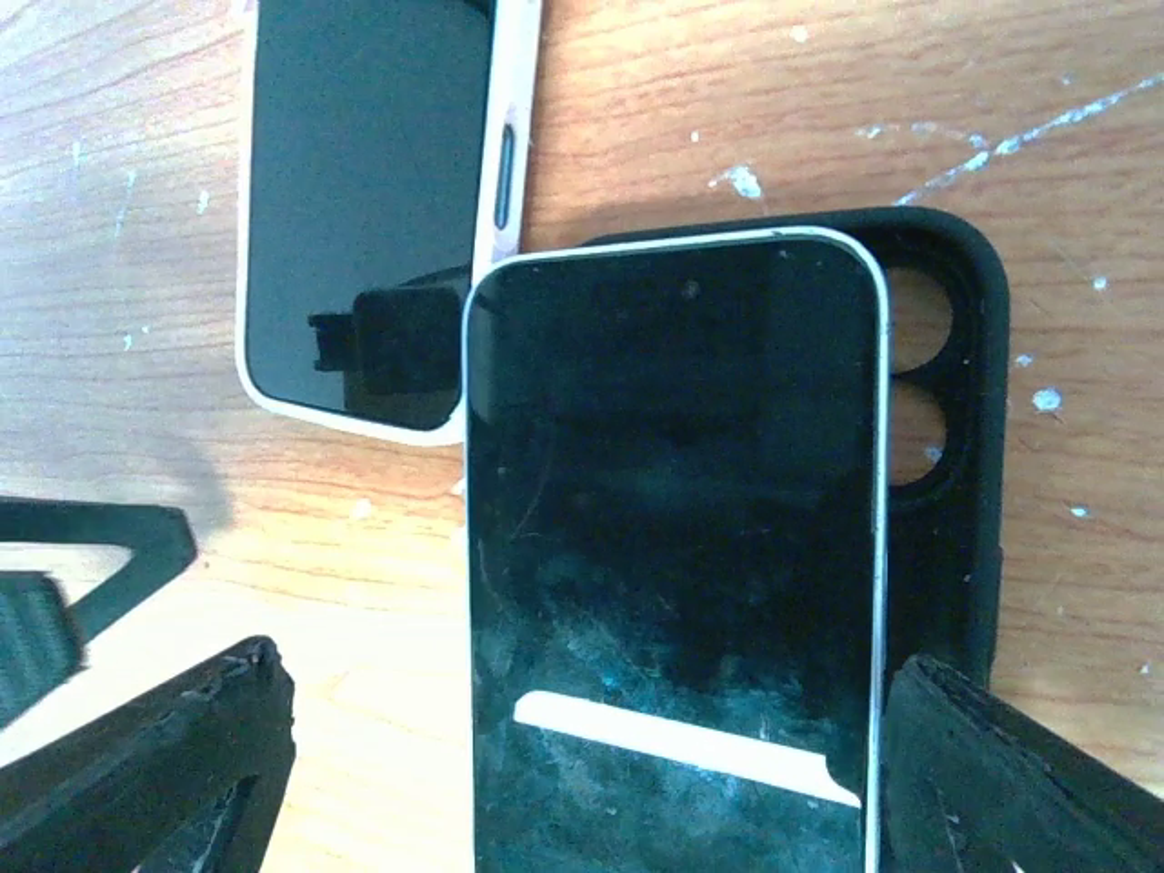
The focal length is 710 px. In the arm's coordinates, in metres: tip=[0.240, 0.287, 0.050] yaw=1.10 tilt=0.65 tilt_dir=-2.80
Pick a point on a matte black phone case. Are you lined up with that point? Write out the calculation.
Matte black phone case: at (953, 419)
Where the gripper would land if lowered vertically: (659, 629)
Gap right in the picture ≈ 0.041 m
Gap up in the picture ≈ 0.033 m
Picture right, in the arm's axes = (cos(yaw), sin(yaw)) = (cos(1.10), sin(1.10)) = (0.454, 0.891)
Picture up, in the arm's axes = (-sin(yaw), cos(yaw)) = (-0.891, 0.454)
Move = gap right × picture right + gap up × picture up = 0.041 × (0.454, 0.891) + 0.033 × (-0.891, 0.454) = (-0.011, 0.052) m
Target = tip + move = (0.240, 0.287) + (-0.011, 0.052) = (0.229, 0.339) m
Length of the move = √((-0.011)² + 0.052²) = 0.053 m
Lined up (within 0.02 m)? 0.053 ≥ 0.02, so no
